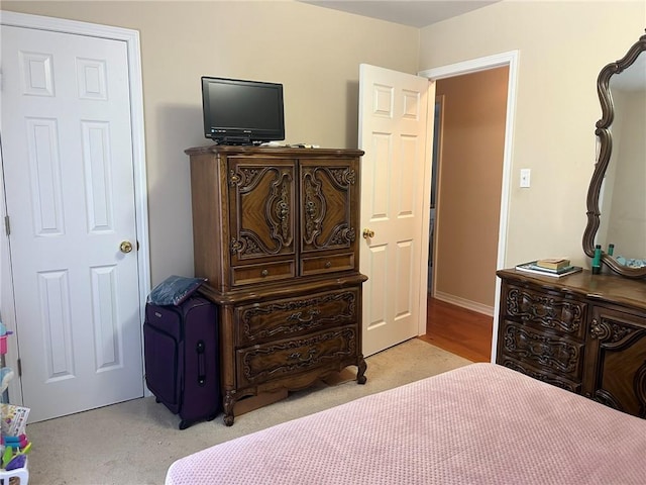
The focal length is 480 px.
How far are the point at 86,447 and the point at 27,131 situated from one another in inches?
63.5

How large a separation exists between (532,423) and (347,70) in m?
2.71

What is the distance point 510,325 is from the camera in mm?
2516

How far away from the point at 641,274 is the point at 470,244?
2.32 m

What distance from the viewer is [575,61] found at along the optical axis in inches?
106

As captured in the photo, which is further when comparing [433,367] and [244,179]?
[433,367]

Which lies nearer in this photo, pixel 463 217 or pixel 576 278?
pixel 576 278

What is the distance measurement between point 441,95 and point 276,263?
118 inches

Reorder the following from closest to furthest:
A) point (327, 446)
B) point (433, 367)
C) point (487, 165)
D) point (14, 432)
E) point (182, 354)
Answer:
point (327, 446)
point (14, 432)
point (182, 354)
point (433, 367)
point (487, 165)

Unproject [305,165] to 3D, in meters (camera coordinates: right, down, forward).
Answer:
(-0.10, -0.44, 2.71)

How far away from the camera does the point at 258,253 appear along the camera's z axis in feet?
8.64

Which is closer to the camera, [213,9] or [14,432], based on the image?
[14,432]

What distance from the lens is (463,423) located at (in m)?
1.37

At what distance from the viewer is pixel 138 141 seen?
2688mm

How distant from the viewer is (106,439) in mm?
2457

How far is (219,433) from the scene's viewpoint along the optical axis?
2516 mm

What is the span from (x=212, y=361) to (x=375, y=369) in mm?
1265

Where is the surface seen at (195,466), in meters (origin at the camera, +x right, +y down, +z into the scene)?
(-0.32, 0.57, 1.21)

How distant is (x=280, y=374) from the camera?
2742mm

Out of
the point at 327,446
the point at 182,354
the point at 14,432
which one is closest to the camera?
the point at 327,446

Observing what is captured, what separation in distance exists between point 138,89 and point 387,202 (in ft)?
5.90

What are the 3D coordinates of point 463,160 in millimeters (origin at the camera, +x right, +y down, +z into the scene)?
(1386, -810, 4688)

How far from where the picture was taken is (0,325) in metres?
2.13
